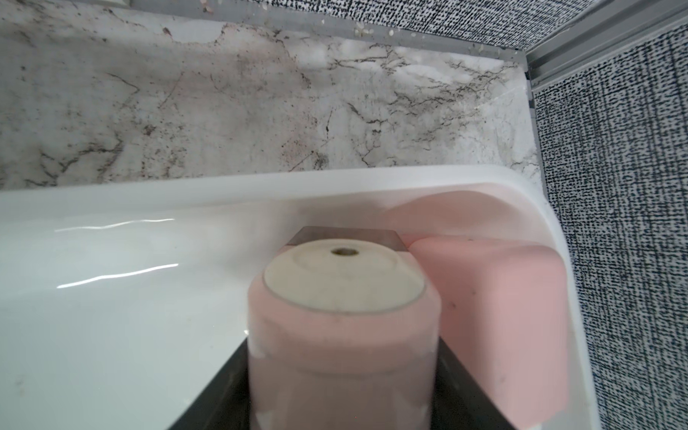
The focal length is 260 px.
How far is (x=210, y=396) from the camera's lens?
0.068 m

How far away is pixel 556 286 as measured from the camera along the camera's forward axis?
0.342ft

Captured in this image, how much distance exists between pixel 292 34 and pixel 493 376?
192mm

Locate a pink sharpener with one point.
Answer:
(340, 331)

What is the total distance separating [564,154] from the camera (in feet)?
0.974

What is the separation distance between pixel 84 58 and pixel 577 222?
434 millimetres

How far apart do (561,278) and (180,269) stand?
0.563 feet

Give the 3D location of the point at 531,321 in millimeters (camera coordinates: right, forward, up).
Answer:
(70, 98, -37)

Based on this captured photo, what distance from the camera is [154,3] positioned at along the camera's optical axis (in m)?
0.132

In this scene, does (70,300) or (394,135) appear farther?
(394,135)

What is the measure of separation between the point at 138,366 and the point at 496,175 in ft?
0.610

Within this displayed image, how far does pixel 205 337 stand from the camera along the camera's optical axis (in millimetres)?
131

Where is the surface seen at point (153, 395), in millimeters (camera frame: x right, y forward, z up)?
(-91, 123, -80)

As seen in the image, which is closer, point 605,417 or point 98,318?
point 98,318

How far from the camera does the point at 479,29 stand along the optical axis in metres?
0.237

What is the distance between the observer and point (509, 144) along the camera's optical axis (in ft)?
0.753

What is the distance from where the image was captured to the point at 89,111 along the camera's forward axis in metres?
0.117

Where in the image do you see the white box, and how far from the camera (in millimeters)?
(101,300), 115 millimeters

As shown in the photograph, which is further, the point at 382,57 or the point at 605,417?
the point at 605,417
